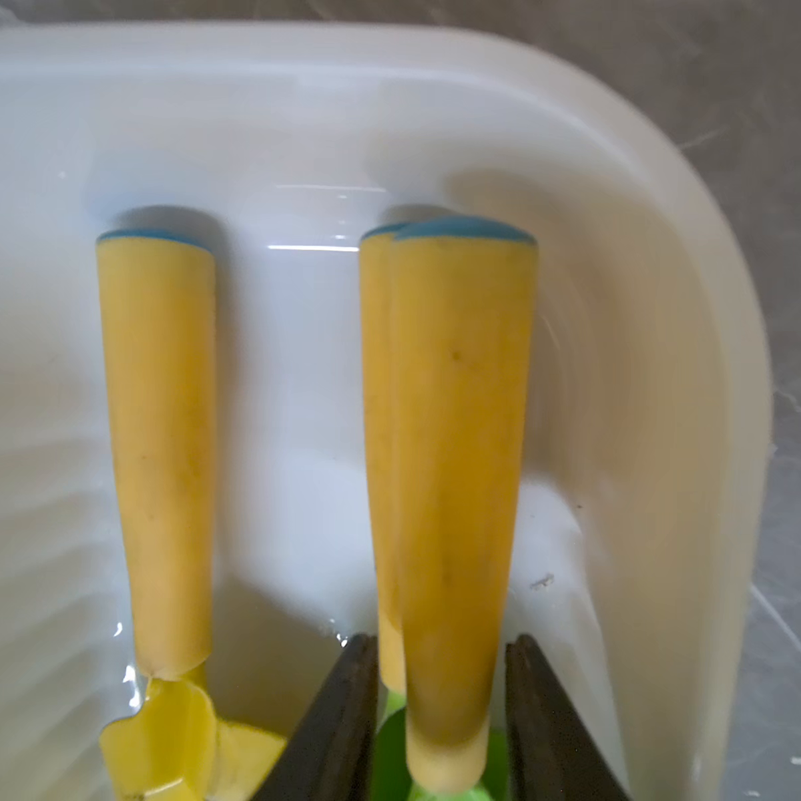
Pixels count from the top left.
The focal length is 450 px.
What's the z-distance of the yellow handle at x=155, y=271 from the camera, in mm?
The camera is 105 millimeters from the yellow handle at x=155, y=271.

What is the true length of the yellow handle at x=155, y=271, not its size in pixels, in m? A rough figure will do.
Approximately 0.10 meters.

